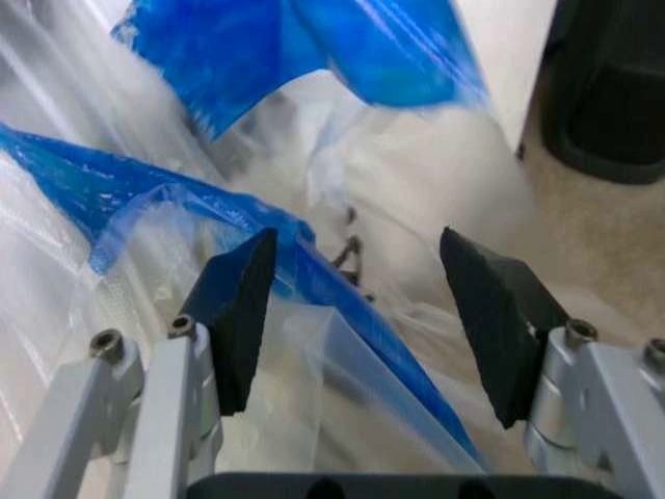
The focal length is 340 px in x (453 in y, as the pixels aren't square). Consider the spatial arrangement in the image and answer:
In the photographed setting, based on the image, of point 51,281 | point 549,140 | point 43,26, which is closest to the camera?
point 43,26

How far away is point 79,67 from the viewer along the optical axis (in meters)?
0.153

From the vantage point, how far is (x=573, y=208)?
602 mm

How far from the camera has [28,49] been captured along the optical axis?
13.7 cm

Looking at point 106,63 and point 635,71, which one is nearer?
point 106,63

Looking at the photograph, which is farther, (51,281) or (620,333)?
(620,333)

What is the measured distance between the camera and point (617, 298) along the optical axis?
52.7 centimetres

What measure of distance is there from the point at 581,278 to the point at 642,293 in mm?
80

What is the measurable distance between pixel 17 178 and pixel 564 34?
74.1 cm

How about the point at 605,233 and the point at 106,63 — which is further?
the point at 605,233

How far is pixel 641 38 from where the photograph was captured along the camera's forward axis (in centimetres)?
47.5

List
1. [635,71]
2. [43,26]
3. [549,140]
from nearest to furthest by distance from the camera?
1. [43,26]
2. [635,71]
3. [549,140]

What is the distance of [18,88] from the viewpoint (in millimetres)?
137

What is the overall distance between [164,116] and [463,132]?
0.380 m

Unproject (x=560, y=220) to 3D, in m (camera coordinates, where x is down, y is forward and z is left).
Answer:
(-0.043, 0.599, -0.411)

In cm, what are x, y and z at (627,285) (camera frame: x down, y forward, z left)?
(3.8, 53.0, -46.9)

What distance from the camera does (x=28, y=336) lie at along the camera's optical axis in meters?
0.200

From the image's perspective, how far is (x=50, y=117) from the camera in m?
0.148

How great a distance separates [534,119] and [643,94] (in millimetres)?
198

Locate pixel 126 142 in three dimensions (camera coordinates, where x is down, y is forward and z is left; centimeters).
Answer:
(-4.4, 17.8, 10.9)

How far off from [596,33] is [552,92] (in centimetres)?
12.1

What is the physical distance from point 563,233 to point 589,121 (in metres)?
0.149

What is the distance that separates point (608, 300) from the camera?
1.746 feet
